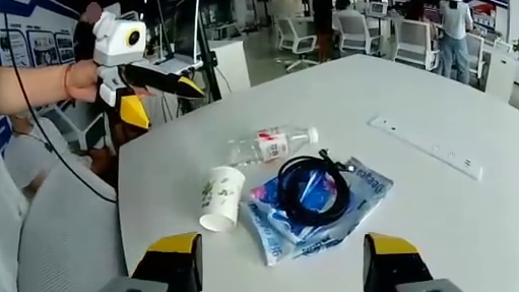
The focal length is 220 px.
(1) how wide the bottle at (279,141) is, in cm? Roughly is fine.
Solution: approximately 6 centimetres
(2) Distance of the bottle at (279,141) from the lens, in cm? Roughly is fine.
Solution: approximately 39 centimetres
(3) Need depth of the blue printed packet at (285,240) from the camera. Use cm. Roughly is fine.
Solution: approximately 26 centimetres
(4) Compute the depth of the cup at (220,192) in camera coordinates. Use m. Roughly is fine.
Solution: approximately 0.28 metres
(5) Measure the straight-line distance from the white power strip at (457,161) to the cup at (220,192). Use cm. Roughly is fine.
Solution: approximately 45 centimetres
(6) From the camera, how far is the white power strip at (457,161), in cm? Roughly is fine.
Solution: approximately 33 centimetres
